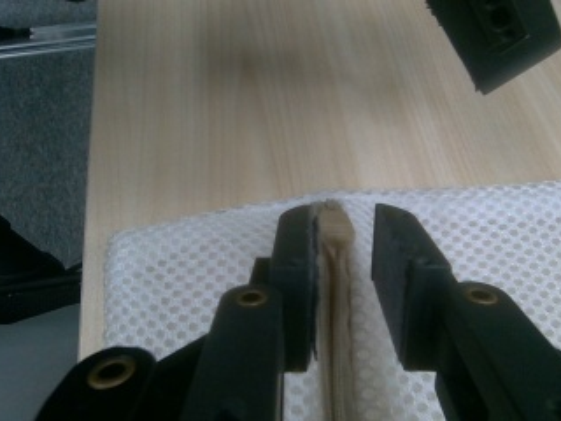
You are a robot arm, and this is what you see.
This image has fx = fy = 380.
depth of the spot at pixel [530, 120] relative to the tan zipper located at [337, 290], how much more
Approximately 4.0 cm.

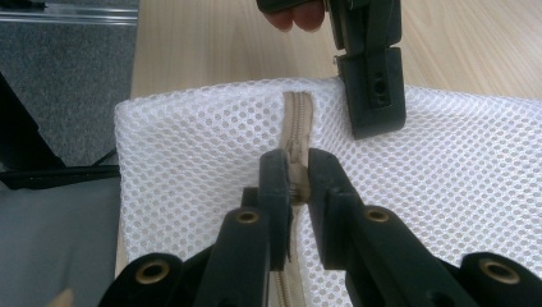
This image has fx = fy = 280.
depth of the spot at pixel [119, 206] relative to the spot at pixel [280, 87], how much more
Approximately 8.0 cm.

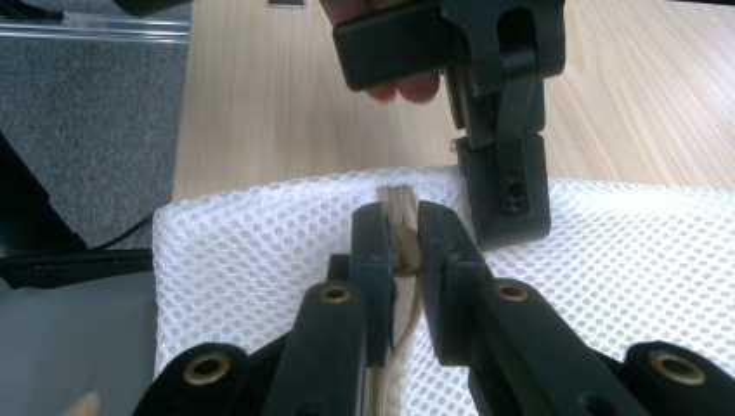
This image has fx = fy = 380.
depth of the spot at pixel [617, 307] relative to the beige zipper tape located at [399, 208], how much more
Approximately 5.1 cm.

